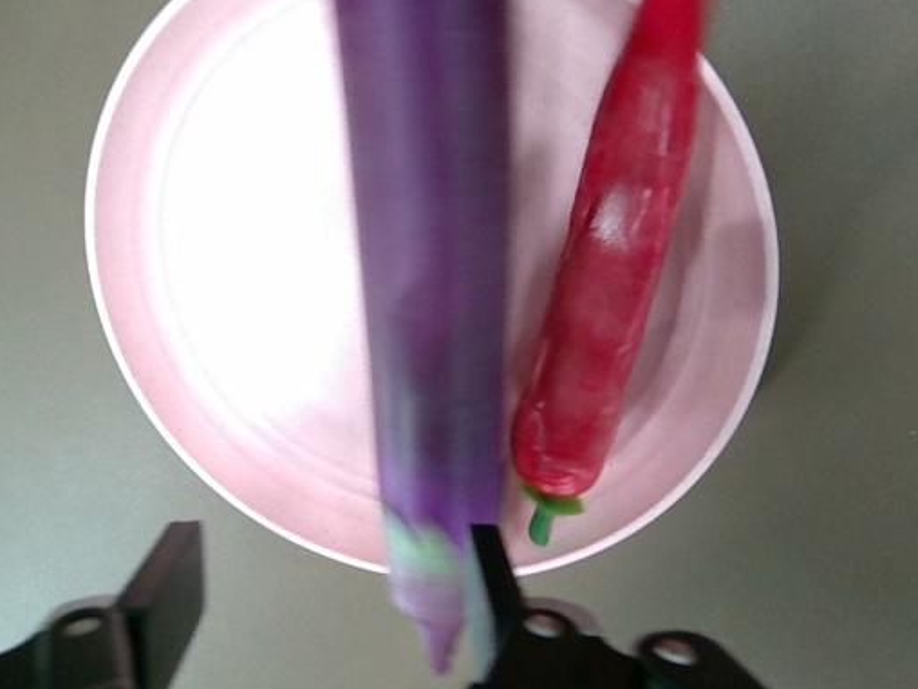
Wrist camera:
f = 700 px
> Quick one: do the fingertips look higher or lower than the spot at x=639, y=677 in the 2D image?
higher
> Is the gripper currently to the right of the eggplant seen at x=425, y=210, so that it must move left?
no
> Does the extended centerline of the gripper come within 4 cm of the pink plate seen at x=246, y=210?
no
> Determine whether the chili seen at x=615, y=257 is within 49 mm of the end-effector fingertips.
no
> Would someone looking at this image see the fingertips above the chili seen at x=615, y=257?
no
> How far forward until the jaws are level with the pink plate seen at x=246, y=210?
roughly 6.4 cm
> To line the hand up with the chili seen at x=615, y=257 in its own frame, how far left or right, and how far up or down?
6.9 cm right; 7.0 cm up
